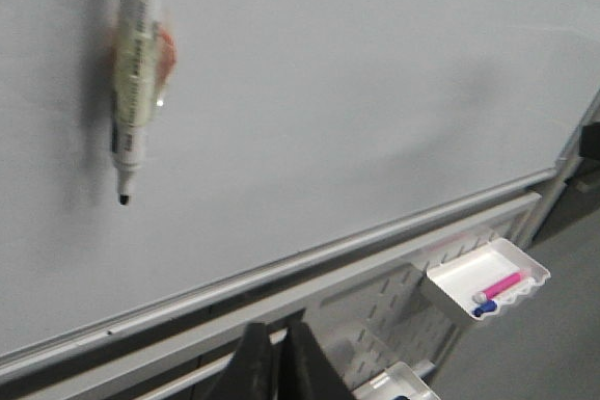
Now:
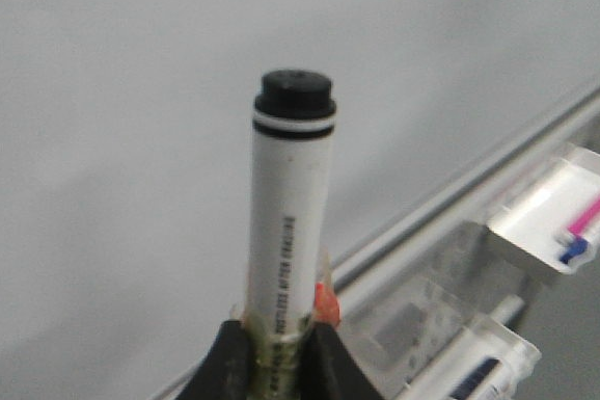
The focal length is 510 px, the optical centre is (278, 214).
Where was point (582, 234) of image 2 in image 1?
[492, 298]
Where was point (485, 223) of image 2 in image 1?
[425, 270]
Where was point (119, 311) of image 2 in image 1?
[210, 207]
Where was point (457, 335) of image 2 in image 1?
[378, 375]
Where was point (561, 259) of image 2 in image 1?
[475, 312]
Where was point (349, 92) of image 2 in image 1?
[375, 117]
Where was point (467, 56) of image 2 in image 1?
[445, 125]
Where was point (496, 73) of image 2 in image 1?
[459, 145]
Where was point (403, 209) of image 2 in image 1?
[379, 223]
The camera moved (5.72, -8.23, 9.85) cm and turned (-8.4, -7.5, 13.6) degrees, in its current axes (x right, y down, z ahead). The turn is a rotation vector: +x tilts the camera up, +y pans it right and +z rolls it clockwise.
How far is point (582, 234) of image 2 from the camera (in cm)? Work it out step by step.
In image 1: (492, 298)
Lens distortion: small
With the camera's turn undone = (492, 298) rotated by (8.4, 7.5, -13.6) degrees = (579, 162)
Disparity in y = 162 - 234 = -72 px
Pixels from centre = 162 - 214 = -52 px
Depth = (focal length * move down - pixels from centre * move ahead) / disparity = (510 * (-8.23) - (-52) * 9.85) / (-72) = (-4197.3 - (-512.2)) / (-72) = -3685.1 / (-72) = 51.2 cm
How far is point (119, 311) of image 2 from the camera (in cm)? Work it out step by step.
In image 1: (210, 207)
Lens distortion: small
With the camera's turn undone = (210, 207) rotated by (8.4, 7.5, -13.6) degrees = (268, 141)
Disparity in y = 141 - 311 = -170 px
Pixels from centre = 141 - 214 = -73 px
Depth = (focal length * move down - pixels from centre * move ahead) / disparity = (510 * (-8.23) - (-73) * 9.85) / (-170) = (-4197.3 - (-719.05)) / (-170) = -3478.25 / (-170) = 20.5 cm
